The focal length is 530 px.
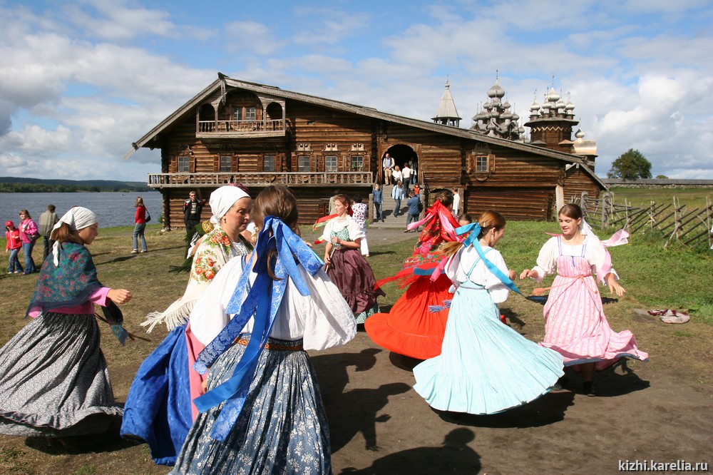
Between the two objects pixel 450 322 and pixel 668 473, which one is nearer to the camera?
pixel 668 473

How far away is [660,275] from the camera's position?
1027 cm

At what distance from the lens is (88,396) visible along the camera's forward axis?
12.9 feet

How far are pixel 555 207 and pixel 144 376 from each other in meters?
23.8

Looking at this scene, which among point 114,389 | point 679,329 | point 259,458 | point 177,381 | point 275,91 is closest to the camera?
point 259,458

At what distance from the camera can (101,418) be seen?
3.96 meters

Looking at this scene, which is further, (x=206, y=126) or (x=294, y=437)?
(x=206, y=126)

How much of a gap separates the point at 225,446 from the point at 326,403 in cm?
226

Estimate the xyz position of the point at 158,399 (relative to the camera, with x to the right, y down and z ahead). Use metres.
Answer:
(-1.34, 1.10, 3.60)

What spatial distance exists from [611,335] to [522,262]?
7019 millimetres

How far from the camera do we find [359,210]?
8.45m

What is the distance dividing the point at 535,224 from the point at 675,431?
18.1 meters

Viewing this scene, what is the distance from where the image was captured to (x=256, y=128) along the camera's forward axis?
26.6 metres

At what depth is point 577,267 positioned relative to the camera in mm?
5293

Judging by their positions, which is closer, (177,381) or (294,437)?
(294,437)

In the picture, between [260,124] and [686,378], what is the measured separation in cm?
2376

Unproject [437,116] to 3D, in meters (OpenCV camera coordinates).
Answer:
(6.93, -10.35, 45.38)

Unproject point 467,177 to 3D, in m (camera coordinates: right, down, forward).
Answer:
(5.35, -2.90, 25.55)

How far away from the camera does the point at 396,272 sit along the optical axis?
38.2ft

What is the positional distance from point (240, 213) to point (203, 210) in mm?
25681

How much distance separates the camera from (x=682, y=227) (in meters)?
13.3

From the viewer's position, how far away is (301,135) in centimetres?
2678

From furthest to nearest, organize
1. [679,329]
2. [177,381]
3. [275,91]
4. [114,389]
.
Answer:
[275,91] > [679,329] > [114,389] > [177,381]
